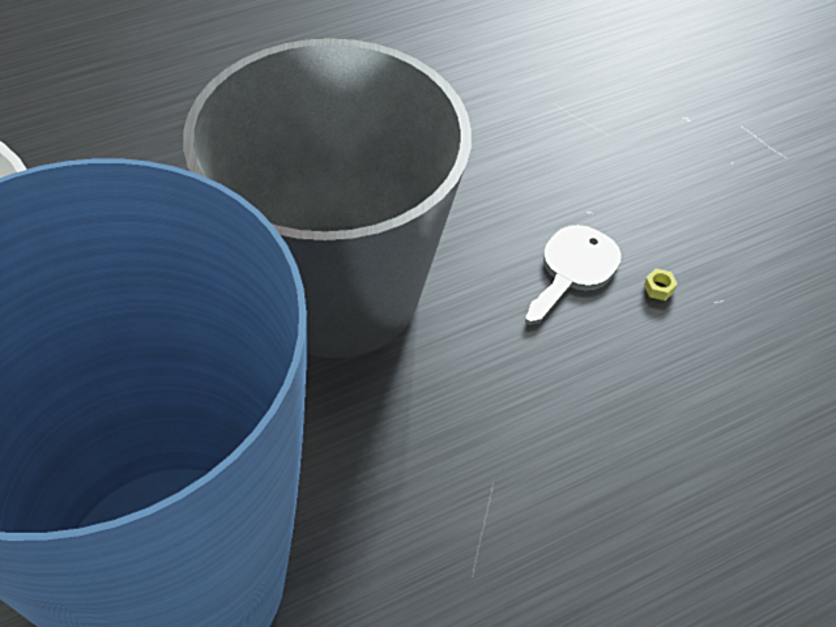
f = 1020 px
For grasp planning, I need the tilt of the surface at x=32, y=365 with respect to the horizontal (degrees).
84
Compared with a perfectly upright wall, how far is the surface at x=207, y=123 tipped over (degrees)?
10
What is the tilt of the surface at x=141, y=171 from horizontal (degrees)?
85
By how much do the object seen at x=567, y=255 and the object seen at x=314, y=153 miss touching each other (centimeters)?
3.7
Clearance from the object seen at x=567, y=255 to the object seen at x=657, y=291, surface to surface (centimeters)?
1.1
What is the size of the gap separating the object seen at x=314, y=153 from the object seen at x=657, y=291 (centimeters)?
8.0
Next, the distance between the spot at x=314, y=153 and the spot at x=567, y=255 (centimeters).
9.9
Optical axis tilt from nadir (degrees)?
37
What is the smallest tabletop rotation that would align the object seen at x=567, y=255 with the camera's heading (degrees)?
34
